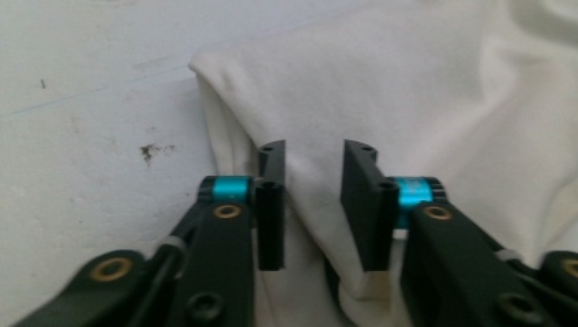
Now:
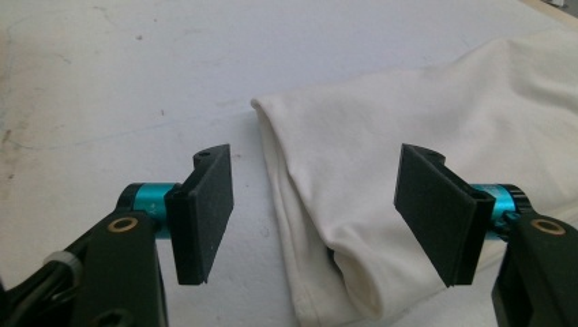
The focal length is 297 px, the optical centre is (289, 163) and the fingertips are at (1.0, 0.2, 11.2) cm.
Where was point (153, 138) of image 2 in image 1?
[28, 128]
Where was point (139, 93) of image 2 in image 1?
[0, 52]
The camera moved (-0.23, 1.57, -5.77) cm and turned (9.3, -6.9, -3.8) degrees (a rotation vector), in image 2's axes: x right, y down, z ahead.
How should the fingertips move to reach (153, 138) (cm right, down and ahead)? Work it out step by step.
Match in image 1: (28, 128)
Lens distortion: small
With the camera's turn undone = (28, 128) rotated by (-9.3, 6.9, 3.8) degrees = (89, 163)
Shift in x = 89 - 153 = -64 px
Pixels from centre = 89 - 289 = -200 px
Depth = (focal length × move right - pixels from centre × move ahead) / shift = (297 × (-0.23) - (-200) × (-5.77)) / (-64) = (-68.31 - 1154) / (-64) = -1222.31 / (-64) = 19.1 cm
Right of the camera = (x - centre x) × depth / focal length = (153 - 289) × 19.1 / 297 = -8.7 cm
Down from the camera = (y - centre y) × depth / focal length = (138 - 163) × 19.1 / 297 = -1.6 cm
From the fingertips = (right, down, depth) - fingertips = (-8.7, -1.6, 19.1) - (1.0, 0.2, 11.2) = (-9.7, -1.8, 7.9) cm
Is that point where the fingertips would close? no
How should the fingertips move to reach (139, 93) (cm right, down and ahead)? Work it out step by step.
Match in image 1: (0, 52)
Lens distortion: small
With the camera's turn undone = (0, 52) rotated by (-9.3, 6.9, 3.8) degrees = (79, 97)
Shift in x = 79 - 139 = -60 px
Pixels from centre = 79 - 289 = -210 px
Depth = (focal length × move right - pixels from centre × move ahead) / shift = (297 × (-0.23) - (-210) × (-5.77)) / (-60) = (-68.31 - 1211.7) / (-60) = -1280.01 / (-60) = 21.3 cm
Right of the camera = (x - centre x) × depth / focal length = (139 - 289) × 21.3 / 297 = -10.8 cm
Down from the camera = (y - centre y) × depth / focal length = (93 - 163) × 21.3 / 297 = -5.0 cm
From the fingertips = (right, down, depth) - fingertips = (-10.8, -5.0, 21.3) - (1.0, 0.2, 11.2) = (-11.8, -5.2, 10.1) cm
Is that point where the fingertips would close? no
